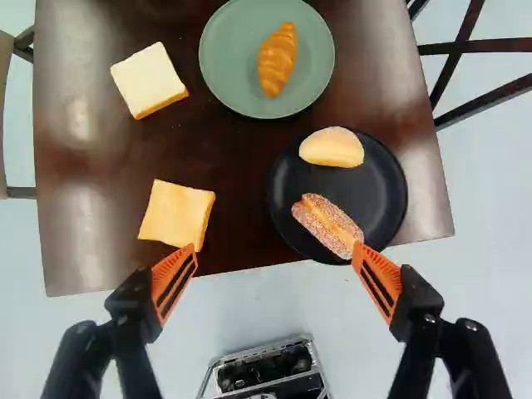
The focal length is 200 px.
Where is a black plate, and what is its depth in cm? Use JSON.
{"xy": [283, 199], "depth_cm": 37.4}
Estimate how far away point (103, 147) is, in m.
0.376
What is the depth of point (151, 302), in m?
0.115
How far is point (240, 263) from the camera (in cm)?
37.2
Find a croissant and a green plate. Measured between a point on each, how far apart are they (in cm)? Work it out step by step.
Croissant: pixel (278, 60), depth ~ 34.4 cm
Green plate: pixel (218, 78), depth ~ 37.8 cm
Difference in the image plane ~ 11.4 cm
Depth difference = 37.8 - 34.4 = 3.4 cm
Total distance = sqrt(difference in the image plane**2 + depth difference**2) = sqrt(11.4**2 + 3.4**2) = 11.9 cm
